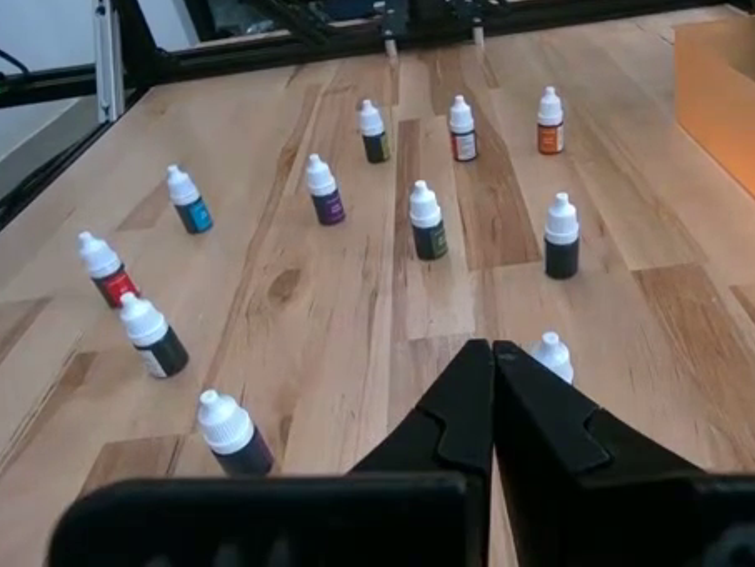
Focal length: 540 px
Q1. In three-dimensional space, how far apart are the white-capped bottle at x=155, y=341 and the white cap at x=225, y=424? Tell me briefly.
A1. Approximately 8.8 cm.

Q2. The white cap at x=225, y=424 or the white-capped bottle at x=155, y=341 bigger? Tell me briefly.
A2. The white-capped bottle, I'd say.

Q3. nearer the camera? the white-capped bottle at x=155, y=341 or the white cap at x=225, y=424
Tell me briefly.
A3. It's the white cap.

